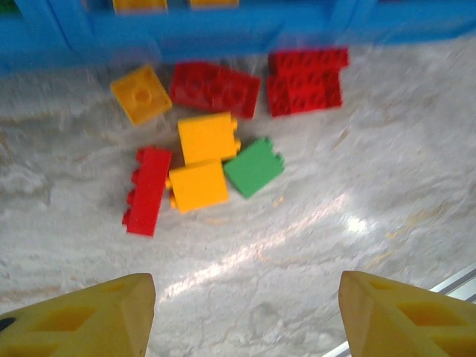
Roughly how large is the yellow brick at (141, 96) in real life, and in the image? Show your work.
Physical span ≈ 3.4 cm
Endpoints: (129, 74), (153, 117)
Span in the image = sqrt((153 - 129)^2 + (117 - 74)^2) = 49 px
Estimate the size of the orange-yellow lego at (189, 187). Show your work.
Physical span ≈ 4.0 cm
Endpoints: (171, 192), (224, 179)
Span in the image = sqrt((224 - 171)^2 + (192 - 179)^2) = 55 px
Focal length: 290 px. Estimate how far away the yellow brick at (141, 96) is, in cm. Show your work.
Distance = focal length * physical span / span in the image = 290 * 3.4 / 49 = 20.1 cm
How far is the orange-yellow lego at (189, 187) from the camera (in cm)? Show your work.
Distance = focal length * physical span / span in the image = 290 * 4.0 / 55 = 21.1 cm
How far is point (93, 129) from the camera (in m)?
0.22
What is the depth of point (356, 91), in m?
0.27
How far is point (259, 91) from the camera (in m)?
0.25
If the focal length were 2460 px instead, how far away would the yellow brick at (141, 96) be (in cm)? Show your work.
Distance = focal length * physical span / span in the image = 2460 * 3.4 / 49 = 170.7 cm
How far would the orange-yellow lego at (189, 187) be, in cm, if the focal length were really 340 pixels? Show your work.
Distance = focal length * physical span / span in the image = 340 * 4.0 / 55 = 24.7 cm
